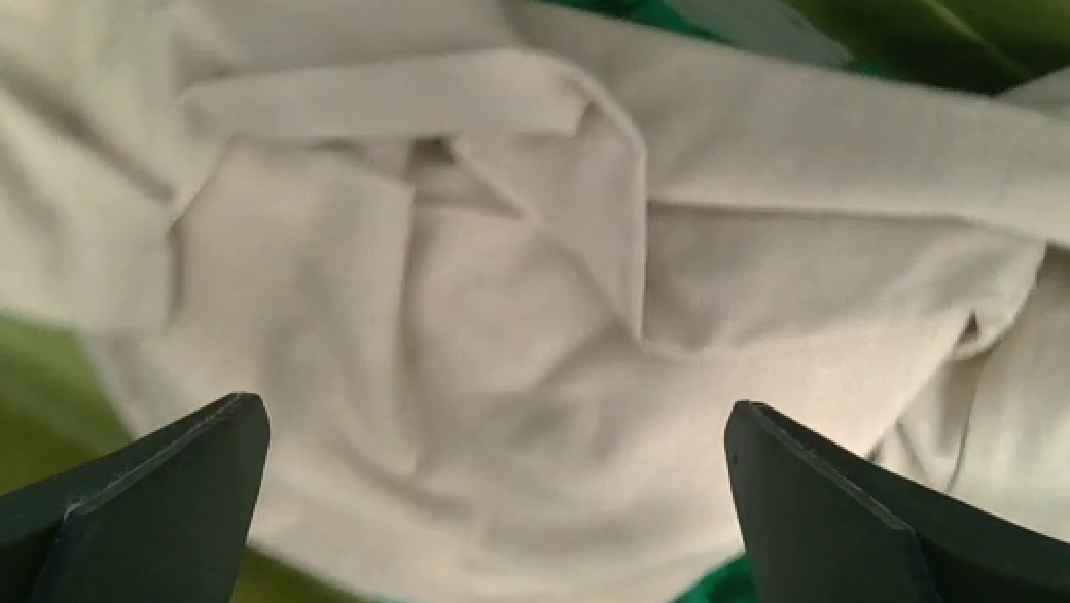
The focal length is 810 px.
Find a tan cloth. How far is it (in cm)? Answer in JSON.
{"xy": [206, 103], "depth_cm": 17.7}
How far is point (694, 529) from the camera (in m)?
0.199
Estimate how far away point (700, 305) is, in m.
0.176
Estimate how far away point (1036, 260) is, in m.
0.164
